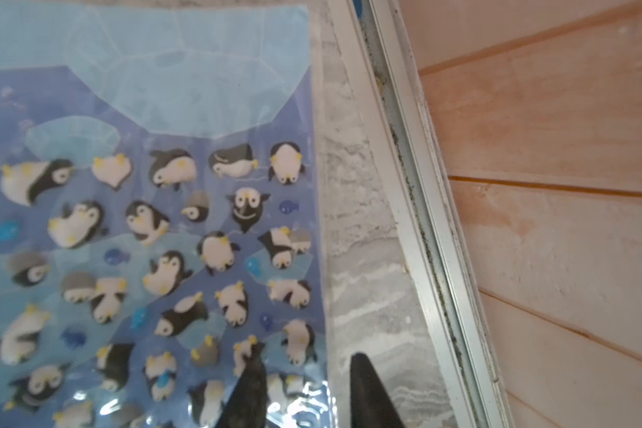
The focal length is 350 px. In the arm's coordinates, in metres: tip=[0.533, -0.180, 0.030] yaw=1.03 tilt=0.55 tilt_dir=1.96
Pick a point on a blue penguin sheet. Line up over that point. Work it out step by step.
Blue penguin sheet: pixel (104, 221)
Where the gripper would land: (301, 355)
Offset right in the image ≈ -0.052 m
Offset up in the image ≈ 0.040 m
Image right, in the arm's axes = (cos(yaw), sin(yaw)) = (cos(1.03), sin(1.03)) = (0.515, 0.857)
Image up, in the arm's axes = (-sin(yaw), cos(yaw)) = (-0.857, 0.515)
Move = offset right * image right + offset up * image up = -0.052 * (0.515, 0.857) + 0.040 * (-0.857, 0.515) = (-0.061, -0.024) m
Target = tip + move = (0.533, -0.180) + (-0.061, -0.024) = (0.472, -0.204) m
Length of the move = sqrt((-0.061)^2 + (-0.024)^2) = 0.066 m
Lined up before the move (within 0.02 m)? 0.066 >= 0.02, so no
